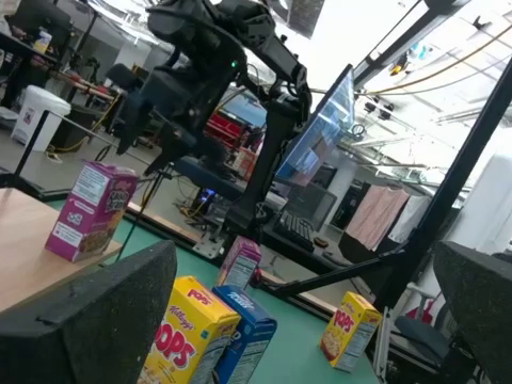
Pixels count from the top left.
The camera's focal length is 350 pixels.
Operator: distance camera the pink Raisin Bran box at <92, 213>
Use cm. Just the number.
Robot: 41.5
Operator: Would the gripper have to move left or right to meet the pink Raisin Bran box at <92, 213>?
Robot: left
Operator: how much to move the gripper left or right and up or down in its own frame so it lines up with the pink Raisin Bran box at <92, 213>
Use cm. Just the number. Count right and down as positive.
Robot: [-23.3, 10.7]
